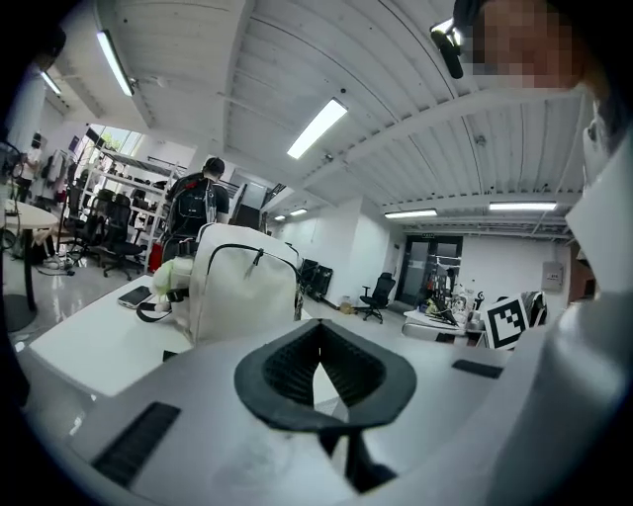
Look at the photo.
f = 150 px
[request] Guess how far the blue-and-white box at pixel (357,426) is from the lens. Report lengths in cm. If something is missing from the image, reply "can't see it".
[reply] can't see it
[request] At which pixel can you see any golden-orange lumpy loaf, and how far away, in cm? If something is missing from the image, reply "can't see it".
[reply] can't see it
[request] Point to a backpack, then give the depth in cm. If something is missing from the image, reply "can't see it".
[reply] (242,282), 32 cm
